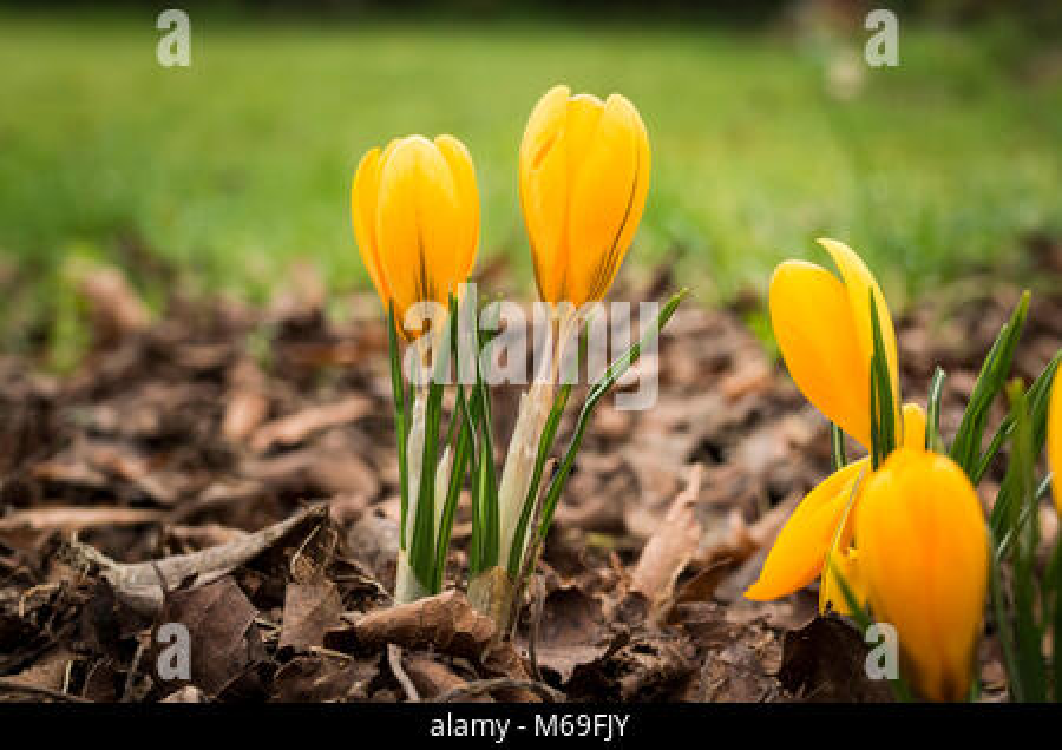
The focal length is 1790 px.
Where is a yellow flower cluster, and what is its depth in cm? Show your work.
Position in the image: (888, 505)
Edges: (808, 265), (940, 699)
Size in pixels = √((940 - 808)² + (699 - 265)²) = 454 px
Actual size ≈ 7.6 cm
Depth = focal length · actual size / size in pixels = 1790 · 7.6 / 454 = 30.0 cm
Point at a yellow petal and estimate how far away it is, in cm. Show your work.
Position in the image: (926, 567)
Edges: (907, 449), (945, 699)
Size in pixels = √((945 - 907)² + (699 - 449)²) = 253 px
Actual size ≈ 4.2 cm
Depth = focal length · actual size / size in pixels = 1790 · 4.2 / 253 = 29.7 cm
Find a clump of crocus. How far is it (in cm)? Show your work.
Position in the image: (437, 262)
Edges: (437, 588), (555, 88)
Size in pixels = √((555 - 437)² + (588 - 88)²) = 514 px
Actual size ≈ 9.7 cm
Depth = focal length · actual size / size in pixels = 1790 · 9.7 / 514 = 33.8 cm
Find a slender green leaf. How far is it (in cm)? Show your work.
Position in the image: (591, 409)
Edges: (536, 538), (683, 291)
Size in pixels = √((683 - 536)² + (538 - 291)²) = 287 px
Actual size ≈ 5.5 cm
Depth = focal length · actual size / size in pixels = 1790 · 5.5 / 287 = 34.3 cm
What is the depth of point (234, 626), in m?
0.357
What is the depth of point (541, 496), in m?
0.360
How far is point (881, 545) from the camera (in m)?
0.295
